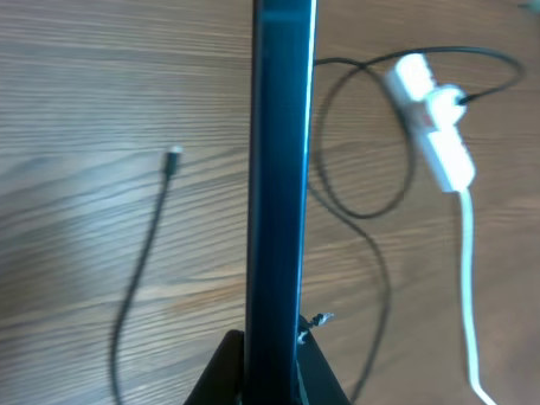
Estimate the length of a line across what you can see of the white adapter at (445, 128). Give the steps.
Physical size ≈ 20.7 cm
Edges: (408, 54), (471, 180)
Size in the image = √((471 − 408)² + (180 − 54)²) = 141 px
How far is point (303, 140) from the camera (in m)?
0.06
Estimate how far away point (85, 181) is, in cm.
32.0
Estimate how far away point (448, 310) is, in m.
0.56
